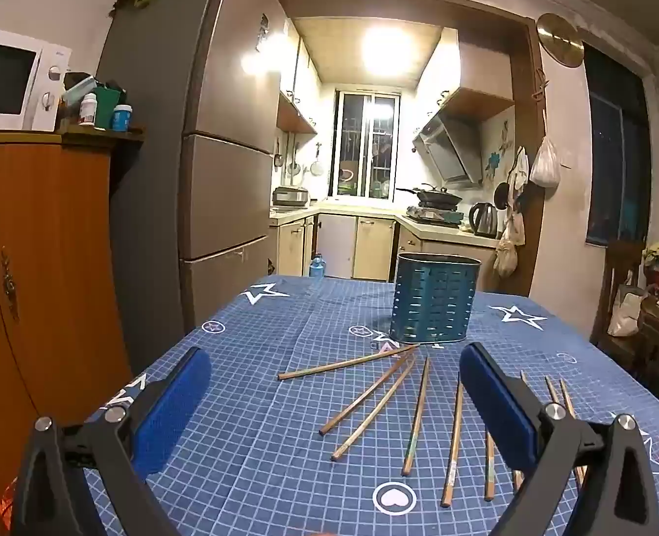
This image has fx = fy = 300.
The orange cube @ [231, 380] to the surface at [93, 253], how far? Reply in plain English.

I'd need a view that shows the orange cube, and this one doesn't.

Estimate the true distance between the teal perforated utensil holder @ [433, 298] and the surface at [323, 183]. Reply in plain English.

The distance of the teal perforated utensil holder @ [433, 298] from the surface at [323, 183] is about 124.4 inches.

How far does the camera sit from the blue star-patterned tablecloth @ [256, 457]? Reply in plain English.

The blue star-patterned tablecloth @ [256, 457] sits 9.1 inches from the camera.

